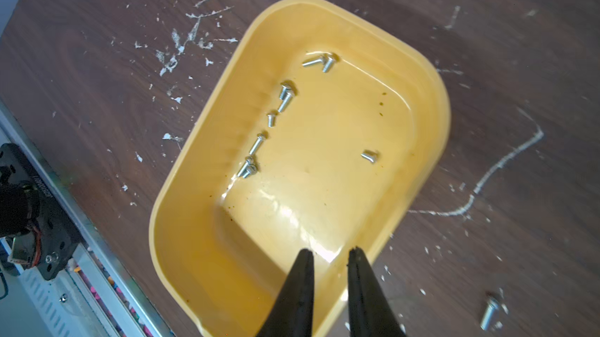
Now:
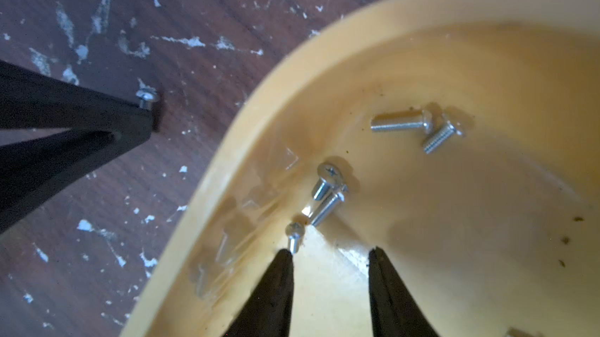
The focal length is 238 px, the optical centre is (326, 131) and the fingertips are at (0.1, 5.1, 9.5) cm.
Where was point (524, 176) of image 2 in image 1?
[362, 78]
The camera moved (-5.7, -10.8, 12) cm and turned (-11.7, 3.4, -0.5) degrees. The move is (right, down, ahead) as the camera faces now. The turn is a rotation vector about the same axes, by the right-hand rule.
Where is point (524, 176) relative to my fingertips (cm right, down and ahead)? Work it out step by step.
In image 1: (362, 78)
Lens distortion: small
Without the rotation = (362, 78) rotated by (11.7, -3.4, 0.5) degrees = (350, 25)
Shift in x = 350 - 524 = -174 px
Pixels from centre = 350 - 326 = 24 px
Depth = (focal length * move right - pixels from centre * move ahead) / shift = (238 * (-5.7) - 24 * 12) / (-174) = (-1356.6 - 288) / (-174) = -1644.6 / (-174) = 9.5 cm
Right of the camera = (x - centre x) * depth / focal length = (524 - 326) * 9.5 / 238 = 7.9 cm
Down from the camera = (y - centre y) * depth / focal length = (176 - 131) * 9.5 / 238 = 1.8 cm
From the fingertips = (right, down, depth) - fingertips = (7.9, 1.8, 9.5) - (0.1, 5.1, 9.5) = (7.8, -3.3, 0.0) cm
Between the fingers? no
